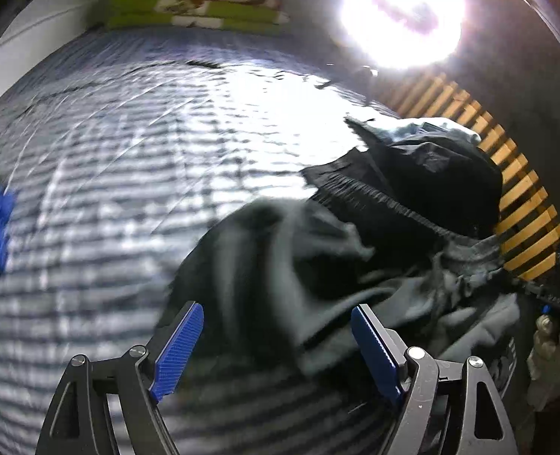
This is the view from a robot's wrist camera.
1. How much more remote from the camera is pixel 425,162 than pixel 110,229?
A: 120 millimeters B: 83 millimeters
A
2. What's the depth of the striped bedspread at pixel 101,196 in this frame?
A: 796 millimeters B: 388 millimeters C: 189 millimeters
C
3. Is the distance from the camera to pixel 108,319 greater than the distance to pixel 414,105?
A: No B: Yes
A
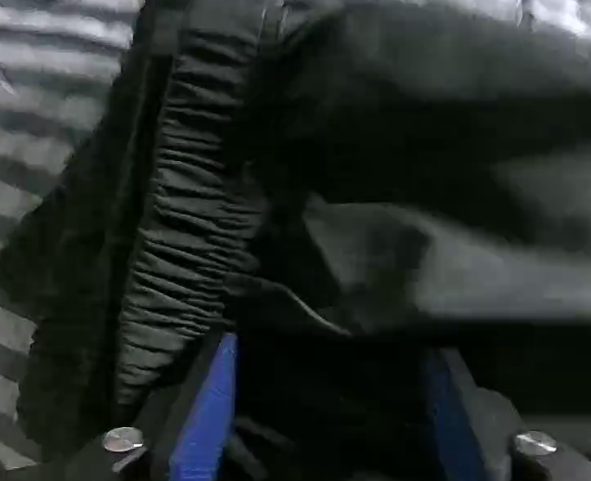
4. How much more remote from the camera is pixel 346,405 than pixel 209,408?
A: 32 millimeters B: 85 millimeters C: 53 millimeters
A
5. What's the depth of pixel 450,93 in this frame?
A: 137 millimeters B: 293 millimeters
A
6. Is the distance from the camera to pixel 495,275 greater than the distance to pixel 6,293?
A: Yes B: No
B
